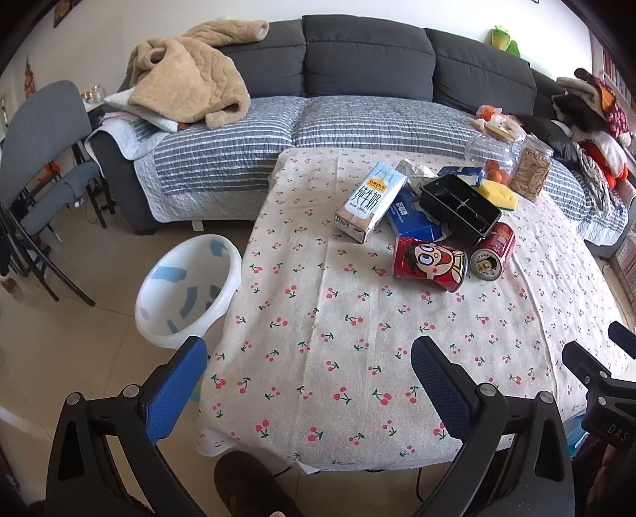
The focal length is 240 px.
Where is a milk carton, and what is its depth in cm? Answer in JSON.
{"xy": [370, 201], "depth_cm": 30.5}
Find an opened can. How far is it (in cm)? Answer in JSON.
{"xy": [493, 251], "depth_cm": 23.8}
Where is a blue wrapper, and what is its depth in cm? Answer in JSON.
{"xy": [410, 221], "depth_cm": 31.6}
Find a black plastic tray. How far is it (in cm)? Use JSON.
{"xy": [459, 203], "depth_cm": 30.8}
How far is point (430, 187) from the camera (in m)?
0.311
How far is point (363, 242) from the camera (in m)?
0.318
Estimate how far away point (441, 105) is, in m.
0.735
